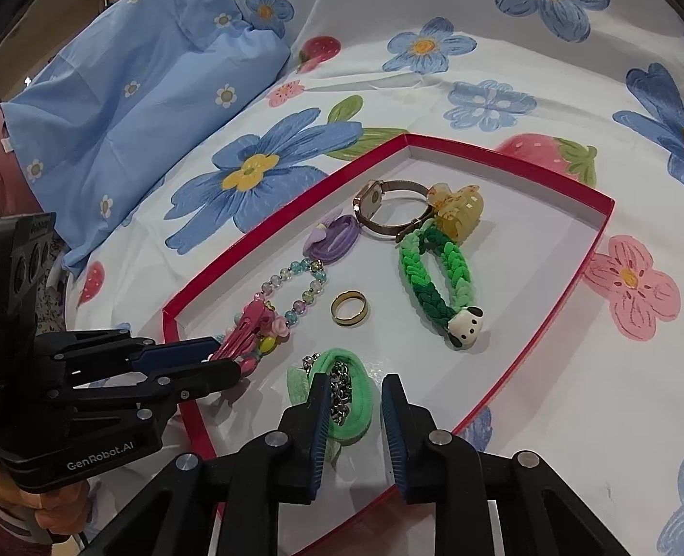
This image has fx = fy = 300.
The spot at pixel 435,163 has a depth from the camera of 25.6 centimeters.
The estimated depth of the spot at pixel 405,534 from the camera is 8.8 centimeters.
Between the spot at pixel 537,173 and the spot at pixel 421,487, the object deeper in the scene is the spot at pixel 537,173.
The spot at pixel 224,126 and the spot at pixel 474,393 differ in depth, and the closer of them is the spot at pixel 474,393.
The spot at pixel 418,480 has a depth from the camera of 6.3 centimeters.
The vector from the spot at pixel 435,163 to the spot at pixel 474,393 has a length of 21.2 centimeters.
